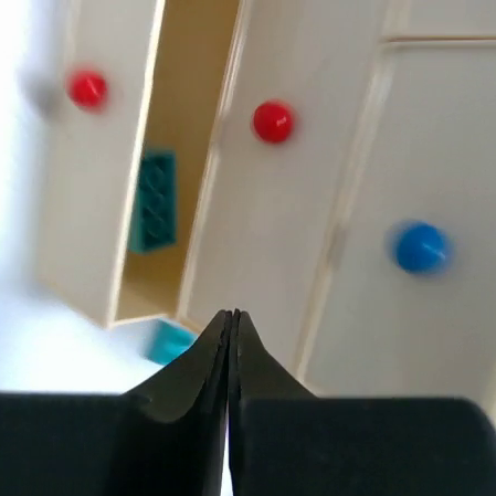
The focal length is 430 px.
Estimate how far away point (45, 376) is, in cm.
28.5
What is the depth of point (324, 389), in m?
0.191
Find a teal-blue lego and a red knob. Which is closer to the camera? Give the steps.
Teal-blue lego: pixel (154, 220), depth ≈ 28.1 cm
Red knob: pixel (274, 124), depth ≈ 19.4 cm
Compare the depths: 19.4 < 28.1
Answer: red knob
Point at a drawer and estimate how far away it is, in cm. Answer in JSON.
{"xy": [485, 151], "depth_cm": 15.0}
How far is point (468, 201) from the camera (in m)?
0.153
